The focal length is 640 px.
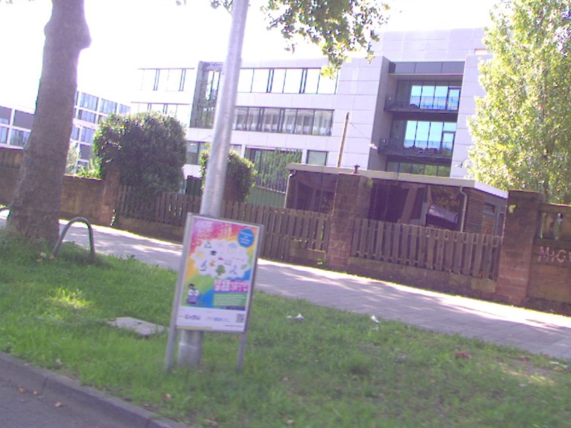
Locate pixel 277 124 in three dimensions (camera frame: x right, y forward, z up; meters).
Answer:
(-0.74, 70.00, 9.40)

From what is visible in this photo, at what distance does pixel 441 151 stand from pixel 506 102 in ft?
90.1

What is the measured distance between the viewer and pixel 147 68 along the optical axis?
2896 inches

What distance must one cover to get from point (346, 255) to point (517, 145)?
37.9 ft

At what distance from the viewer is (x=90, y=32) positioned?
429 inches

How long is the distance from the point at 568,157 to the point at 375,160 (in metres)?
33.7

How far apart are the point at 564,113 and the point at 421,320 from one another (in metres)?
17.1

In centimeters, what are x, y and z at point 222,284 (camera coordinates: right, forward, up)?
(-50, 527, -55)

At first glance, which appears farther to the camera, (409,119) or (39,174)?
(409,119)

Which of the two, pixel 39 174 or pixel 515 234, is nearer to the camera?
pixel 39 174

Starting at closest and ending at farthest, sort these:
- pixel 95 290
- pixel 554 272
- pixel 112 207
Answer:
pixel 95 290 → pixel 554 272 → pixel 112 207

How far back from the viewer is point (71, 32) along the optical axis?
420 inches

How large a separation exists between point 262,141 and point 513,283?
50.1 meters

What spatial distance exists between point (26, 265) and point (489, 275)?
9946 mm

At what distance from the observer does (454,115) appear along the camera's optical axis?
5475 cm

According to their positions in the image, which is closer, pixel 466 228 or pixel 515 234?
pixel 515 234

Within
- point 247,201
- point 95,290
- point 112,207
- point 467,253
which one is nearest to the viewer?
point 95,290

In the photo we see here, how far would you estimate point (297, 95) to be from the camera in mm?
60986

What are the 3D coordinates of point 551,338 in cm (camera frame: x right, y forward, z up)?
(425, 991, -191)

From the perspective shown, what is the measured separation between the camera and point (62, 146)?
10734 mm

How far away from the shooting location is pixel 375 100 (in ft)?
184

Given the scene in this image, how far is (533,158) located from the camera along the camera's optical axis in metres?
27.8

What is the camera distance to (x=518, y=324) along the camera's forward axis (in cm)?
1094
